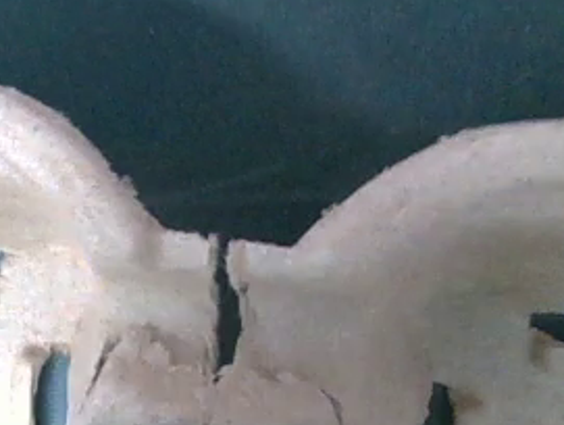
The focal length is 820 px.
depth to the spot at (x=519, y=326) (cm): 12
the spot at (x=257, y=73) depth estimate (cm): 14
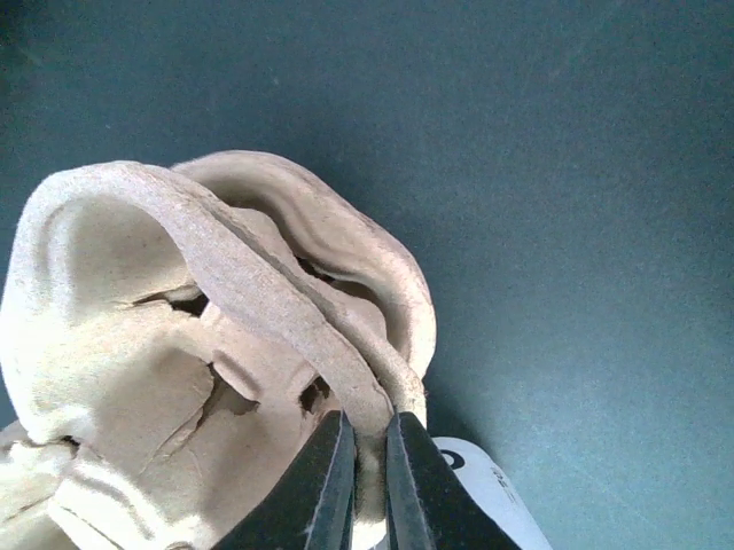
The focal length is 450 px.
depth to the spot at (x=446, y=292) (cm): 21
the spot at (x=176, y=418) depth estimate (cm): 13
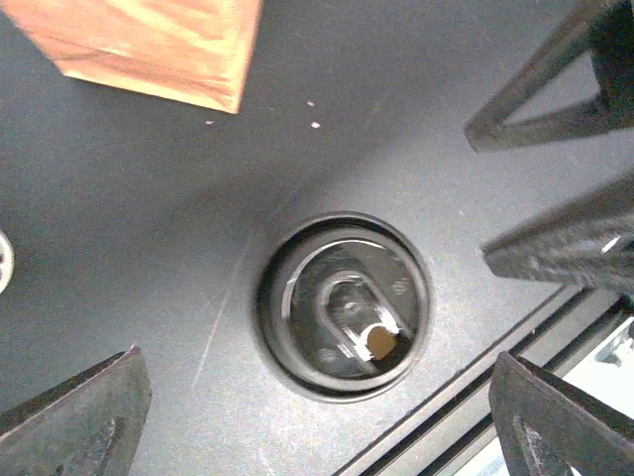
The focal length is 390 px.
depth to the spot at (x=179, y=269) (cm): 28
the spot at (x=538, y=23) depth estimate (cm): 35
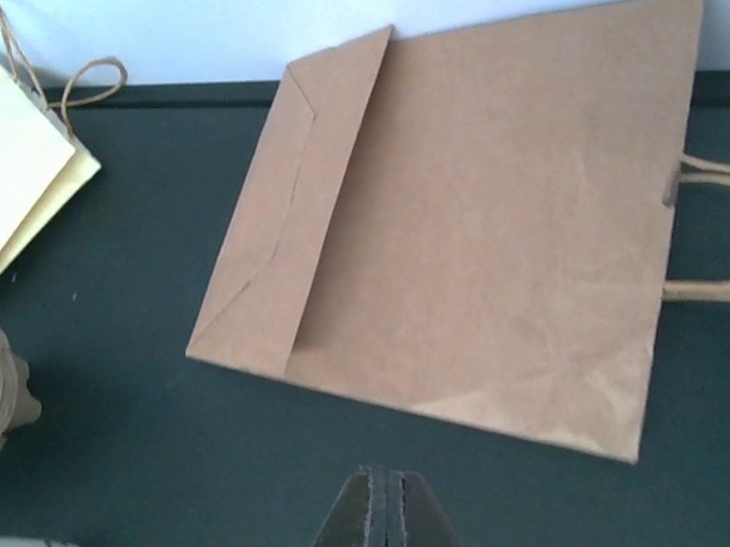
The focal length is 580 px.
depth to the spot at (x=512, y=6) (cm): 37
the spot at (x=588, y=521) depth estimate (cm): 29
